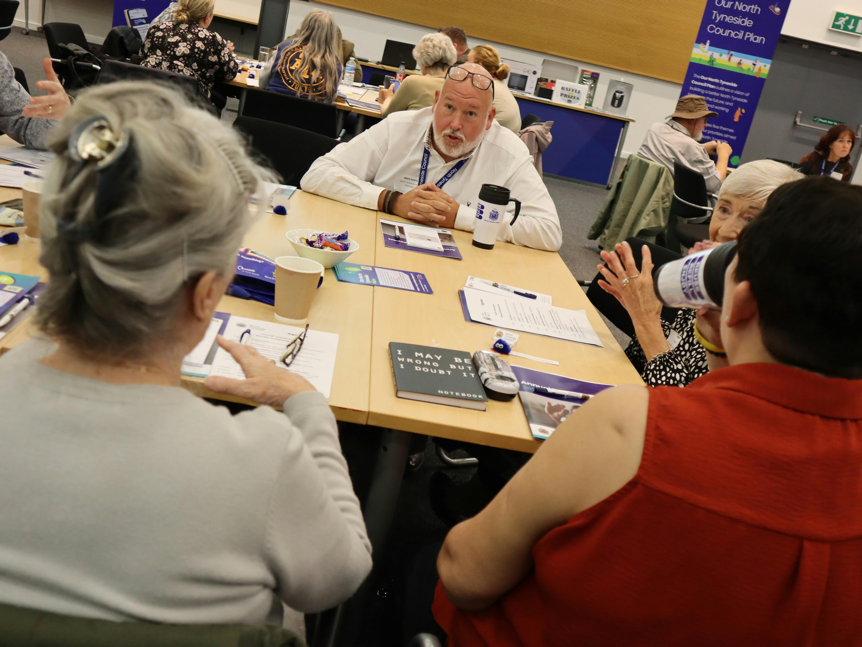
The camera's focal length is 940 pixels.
For the purple notebook seen at (550,403) and the white paper on far table seen at (529,317), which is farther from the camera? Tell me briefly.
Answer: That's the white paper on far table.
Give me the range from the camera to the black notebook seen at (436,375). Give it in m. Tell me briefly.
Answer: Maybe 1.53 m.
